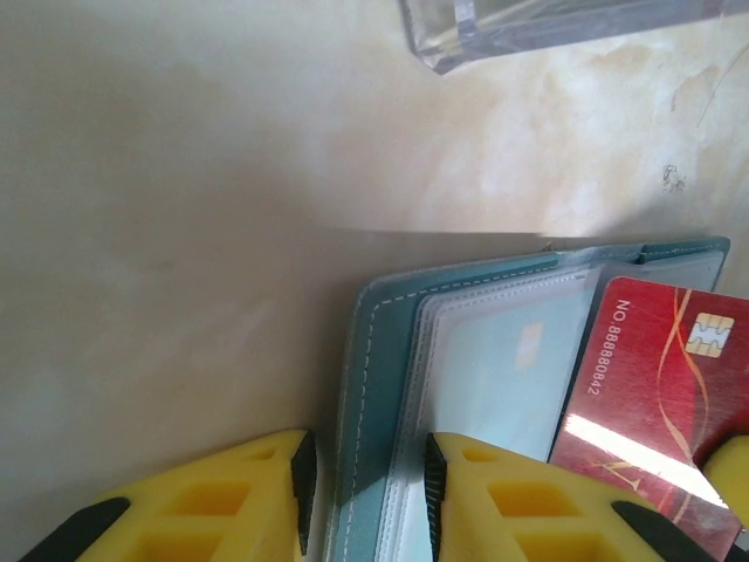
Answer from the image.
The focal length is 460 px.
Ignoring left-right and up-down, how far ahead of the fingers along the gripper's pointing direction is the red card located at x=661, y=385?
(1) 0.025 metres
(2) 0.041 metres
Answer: 1
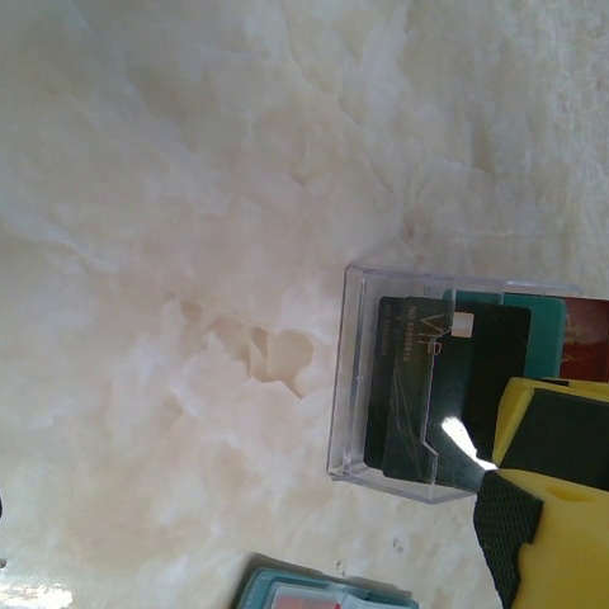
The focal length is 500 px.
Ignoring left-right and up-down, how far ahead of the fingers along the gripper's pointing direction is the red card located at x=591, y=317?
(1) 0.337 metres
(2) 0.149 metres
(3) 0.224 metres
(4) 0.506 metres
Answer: 2
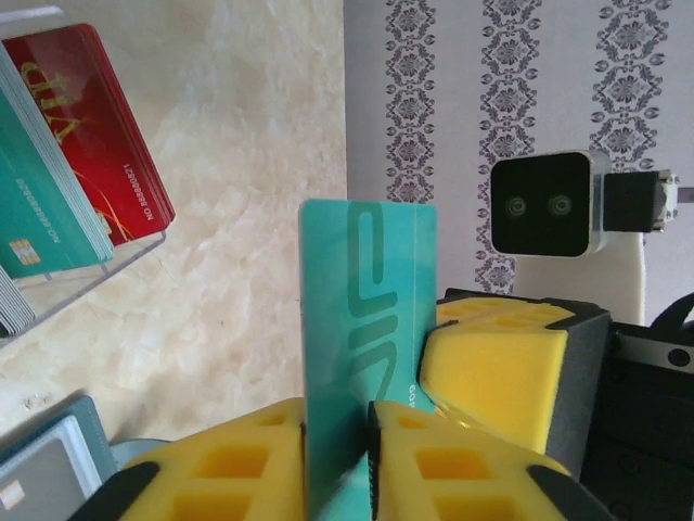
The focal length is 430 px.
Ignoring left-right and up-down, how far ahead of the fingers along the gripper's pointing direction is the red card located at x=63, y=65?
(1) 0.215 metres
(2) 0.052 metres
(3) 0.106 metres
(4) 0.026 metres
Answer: 3
